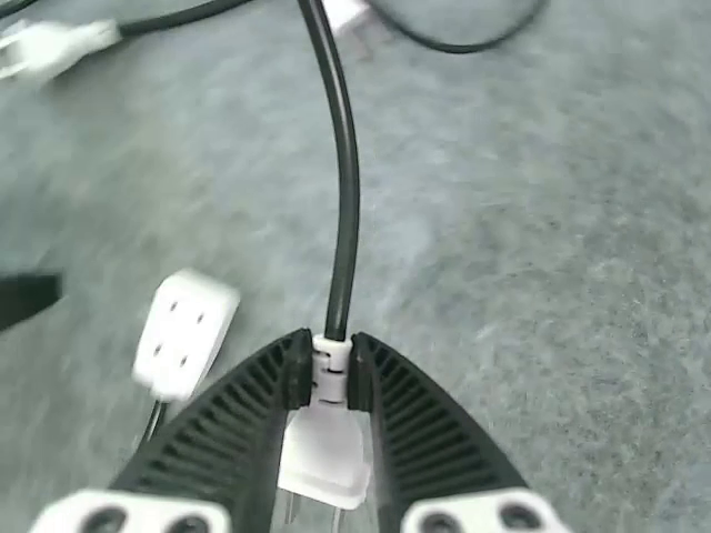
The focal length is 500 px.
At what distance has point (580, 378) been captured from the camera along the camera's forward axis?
0.791 feet

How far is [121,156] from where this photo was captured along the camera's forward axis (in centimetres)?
22.8

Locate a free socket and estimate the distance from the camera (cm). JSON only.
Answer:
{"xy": [182, 334], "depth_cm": 21.1}

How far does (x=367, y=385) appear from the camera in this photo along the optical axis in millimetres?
110

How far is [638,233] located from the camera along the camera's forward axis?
0.779ft

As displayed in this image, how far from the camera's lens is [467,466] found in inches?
3.35

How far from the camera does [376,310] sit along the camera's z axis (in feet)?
0.775

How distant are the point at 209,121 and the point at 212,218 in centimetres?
4.4

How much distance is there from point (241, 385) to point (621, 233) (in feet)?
0.663

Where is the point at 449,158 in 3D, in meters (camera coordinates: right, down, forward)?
(0.038, -0.051, 0.233)

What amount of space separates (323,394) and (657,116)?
21.2 centimetres

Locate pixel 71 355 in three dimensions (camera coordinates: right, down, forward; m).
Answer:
(-0.137, 0.041, 0.233)

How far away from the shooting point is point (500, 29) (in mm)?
231

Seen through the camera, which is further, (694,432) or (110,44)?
(694,432)

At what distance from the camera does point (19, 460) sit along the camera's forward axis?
234mm
